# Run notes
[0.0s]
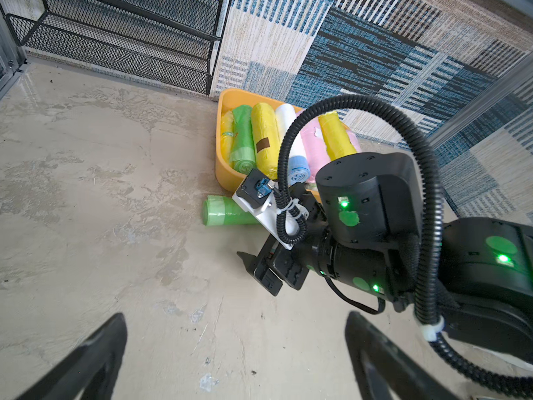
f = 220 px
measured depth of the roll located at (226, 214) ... 14.3 inches
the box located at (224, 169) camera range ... 14.7 inches
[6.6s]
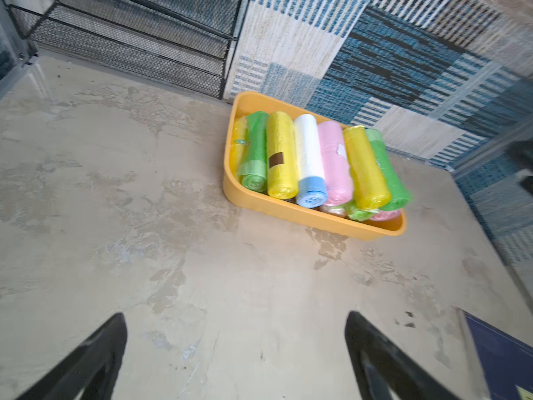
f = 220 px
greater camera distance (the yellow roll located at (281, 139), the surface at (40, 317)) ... the yellow roll located at (281, 139)
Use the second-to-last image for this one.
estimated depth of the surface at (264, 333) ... 12.9 inches
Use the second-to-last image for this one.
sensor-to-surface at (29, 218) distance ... 10.3 inches
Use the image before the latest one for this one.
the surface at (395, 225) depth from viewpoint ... 7.0 inches
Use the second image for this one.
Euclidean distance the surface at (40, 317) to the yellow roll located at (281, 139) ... 14.6 inches
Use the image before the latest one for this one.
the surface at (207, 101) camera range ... 21.1 inches
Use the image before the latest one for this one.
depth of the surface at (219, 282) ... 13.1 inches
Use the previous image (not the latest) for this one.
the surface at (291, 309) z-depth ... 14.3 inches
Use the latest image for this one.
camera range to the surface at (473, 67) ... 21.9 inches
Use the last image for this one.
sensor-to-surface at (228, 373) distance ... 10.9 inches
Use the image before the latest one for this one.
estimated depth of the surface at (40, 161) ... 11.8 inches
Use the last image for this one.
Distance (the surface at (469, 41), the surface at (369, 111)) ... 7.9 inches
